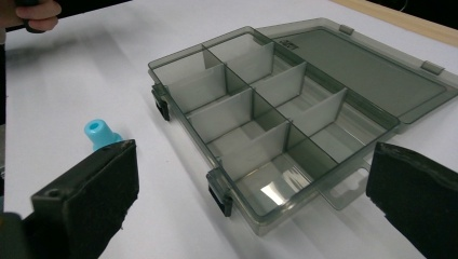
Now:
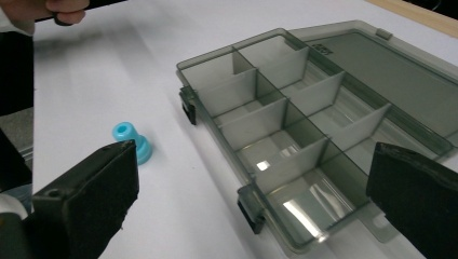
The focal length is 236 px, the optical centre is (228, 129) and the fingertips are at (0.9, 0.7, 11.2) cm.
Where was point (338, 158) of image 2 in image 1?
[304, 142]
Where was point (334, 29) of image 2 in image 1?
[300, 27]
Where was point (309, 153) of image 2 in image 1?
[273, 137]
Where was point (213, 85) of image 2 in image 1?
[183, 81]
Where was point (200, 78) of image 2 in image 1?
[172, 76]
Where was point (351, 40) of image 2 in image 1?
[316, 36]
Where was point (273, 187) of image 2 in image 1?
[244, 173]
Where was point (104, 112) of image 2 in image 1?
[78, 115]
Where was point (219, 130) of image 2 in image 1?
[188, 121]
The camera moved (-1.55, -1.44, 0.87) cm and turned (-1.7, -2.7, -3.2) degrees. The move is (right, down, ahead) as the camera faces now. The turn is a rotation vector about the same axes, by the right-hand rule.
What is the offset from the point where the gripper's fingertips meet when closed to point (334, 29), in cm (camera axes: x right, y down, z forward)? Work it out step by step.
Match in image 1: (300, 27)
Lens distortion: small
Without the rotation = (300, 27) rotated by (1.7, 2.7, 3.2) degrees = (319, 21)
Disparity in x = 319 - 334 = -15 px
Pixels from centre = 319 - 228 = 91 px
Depth = (focal length * move right - pixels from centre * move ahead) / disparity = (236 * (-1.55) - 91 * 0.87) / (-15) = (-365.8 - 79.17) / (-15) = -444.97 / (-15) = 29.7 cm
Right of the camera = (x - centre x) * depth / focal length = (334 - 228) * 29.7 / 236 = 13.3 cm
Down from the camera = (y - centre y) * depth / focal length = (29 - 129) * 29.7 / 236 = -12.6 cm
From the fingertips = (right, down, depth) - fingertips = (13.3, -12.6, 29.7) - (0.9, 0.7, 11.2) = (12.4, -13.3, 18.5) cm
Between the fingers? no
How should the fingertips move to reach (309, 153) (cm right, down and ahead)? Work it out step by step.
Match in image 1: (273, 137)
Lens distortion: small
Without the rotation = (273, 137) rotated by (1.7, 2.7, 3.2) degrees = (284, 133)
Disparity in x = 284 - 309 = -25 px
Pixels from centre = 284 - 228 = 56 px
Depth = (focal length * move right - pixels from centre * move ahead) / disparity = (236 * (-1.55) - 56 * 0.87) / (-25) = (-365.8 - 48.72) / (-25) = -414.52 / (-25) = 16.6 cm
Right of the camera = (x - centre x) * depth / focal length = (309 - 228) * 16.6 / 236 = 5.7 cm
Down from the camera = (y - centre y) * depth / focal length = (153 - 129) * 16.6 / 236 = 1.7 cm
From the fingertips = (right, down, depth) - fingertips = (5.7, 1.7, 16.6) - (0.9, 0.7, 11.2) = (4.8, 1.0, 5.4) cm
Between the fingers? no
